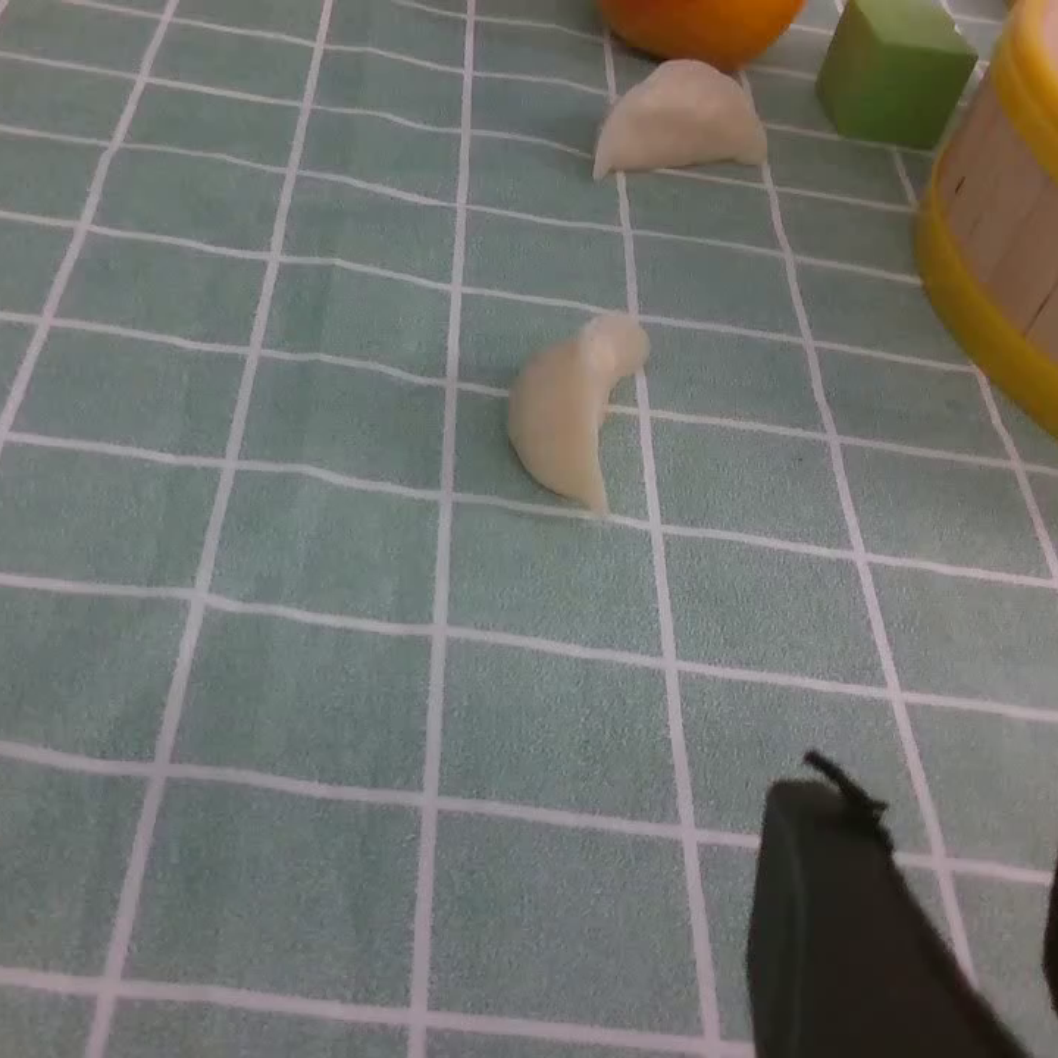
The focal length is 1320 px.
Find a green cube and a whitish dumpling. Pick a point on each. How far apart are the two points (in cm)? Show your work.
Green cube: at (898, 63), depth ≈ 42.7 cm
Whitish dumpling: at (682, 122), depth ≈ 40.5 cm
Gap across the image ≈ 7.7 cm
Depth gap = 42.7 - 40.5 = 2.2 cm
Total distance = sqrt(gap across the image^2 + depth gap^2) = sqrt(7.7^2 + 2.2^2) = 8.0 cm
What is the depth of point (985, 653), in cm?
29.0
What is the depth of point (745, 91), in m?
0.456
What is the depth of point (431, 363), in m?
0.327
